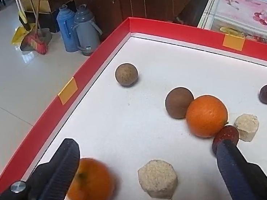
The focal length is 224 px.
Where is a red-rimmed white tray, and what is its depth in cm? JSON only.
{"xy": [92, 69], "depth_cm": 22.7}
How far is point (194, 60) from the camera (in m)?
0.255
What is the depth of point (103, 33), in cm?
170.1
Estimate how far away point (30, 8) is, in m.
1.882
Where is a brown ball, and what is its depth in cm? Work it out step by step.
Pixel: (178, 102)
Endpoints: (170, 117), (184, 87)
Apparent size = sqrt((184 - 170)**2 + (117 - 87)**2) = 33 px
True size ~ 2.8 cm
Depth = focal length * true size / apparent size = 224 * 2.8 / 33 = 19.0 cm
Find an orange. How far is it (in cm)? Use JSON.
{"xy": [206, 116], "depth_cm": 16.0}
